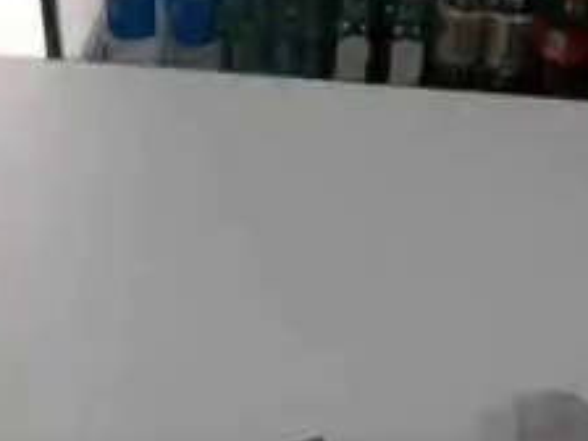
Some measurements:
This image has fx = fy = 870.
Depth estimate for pixel x=353, y=27, please. No need to be exact. Answer: 1179 mm
Pixel x=502, y=237 or pixel x=584, y=347, farther from camera? Answer: pixel x=502, y=237
What's the z-distance of pixel x=213, y=22 from the camera? No need to be exact. Answer: 1179 mm
